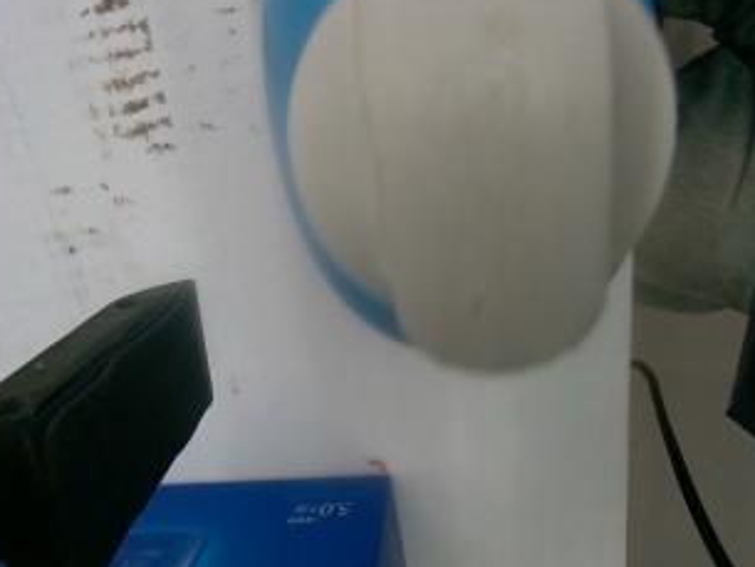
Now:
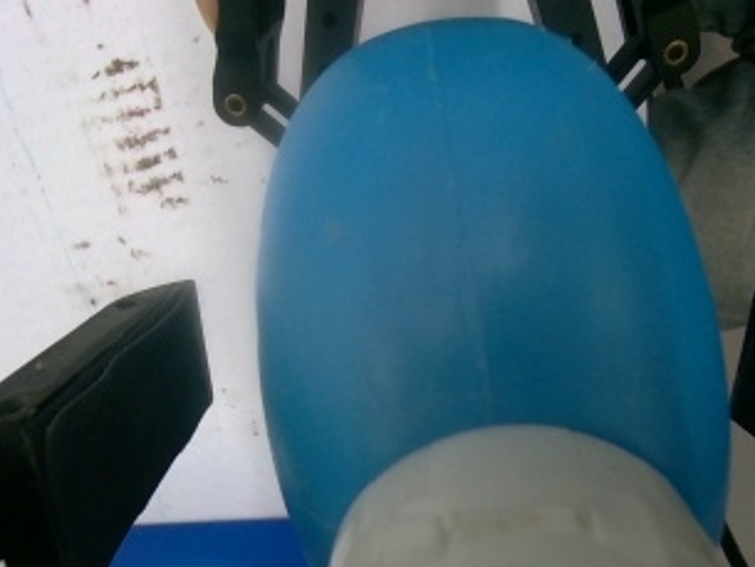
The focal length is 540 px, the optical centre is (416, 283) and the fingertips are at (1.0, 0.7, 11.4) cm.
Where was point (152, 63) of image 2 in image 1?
[143, 2]
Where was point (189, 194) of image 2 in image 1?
[176, 140]
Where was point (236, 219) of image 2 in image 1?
[224, 168]
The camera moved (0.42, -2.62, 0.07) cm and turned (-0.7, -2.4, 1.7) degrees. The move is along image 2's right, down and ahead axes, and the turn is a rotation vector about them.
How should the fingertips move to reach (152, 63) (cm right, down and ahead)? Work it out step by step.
In image 1: (143, 2)
Lens distortion: small
With the camera's turn undone = (143, 2) rotated by (0.7, 2.4, -1.7) degrees = (161, 7)
Disparity in y = 7 - 63 = -56 px
Pixels from centre = 7 - 283 = -276 px
Depth = (focal length · move down - pixels from centre · move ahead) / disparity = (540 · (-2.62) - (-276) · 0.07) / (-56) = (-1414.8 - (-19.32)) / (-56) = -1395.48 / (-56) = 24.9 cm
Right of the camera ≈ -12.3 cm
Down from the camera ≈ -10.2 cm
Offset = (right, down, depth) - fingertips = (-12.3, -10.2, 24.9) - (1.0, 0.7, 11.4) = (-13.3, -10.9, 13.5) cm
Would the fingertips close on that exact spot? no
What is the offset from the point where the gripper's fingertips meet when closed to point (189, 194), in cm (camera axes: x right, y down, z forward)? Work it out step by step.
In image 1: (176, 140)
Lens distortion: small
With the camera's turn undone = (176, 140) rotated by (0.7, 2.4, -1.7) degrees = (198, 142)
Disparity in y = 142 - 194 = -52 px
Pixels from centre = 142 - 283 = -141 px
Depth = (focal length · move down - pixels from centre · move ahead) / disparity = (540 · (-2.62) - (-141) · 0.07) / (-52) = (-1414.8 - (-9.87)) / (-52) = -1404.93 / (-52) = 27.0 cm
Right of the camera = (x - centre x) · depth / focal length = (189 - 416) · 27.0 / 540 = -11.3 cm
Down from the camera = (y - centre y) · depth / focal length = (194 - 283) · 27.0 / 540 = -4.5 cm
Offset = (right, down, depth) - fingertips = (-11.3, -4.5, 27.0) - (1.0, 0.7, 11.4) = (-12.3, -5.2, 15.6) cm
Would the fingertips close on that exact spot? no
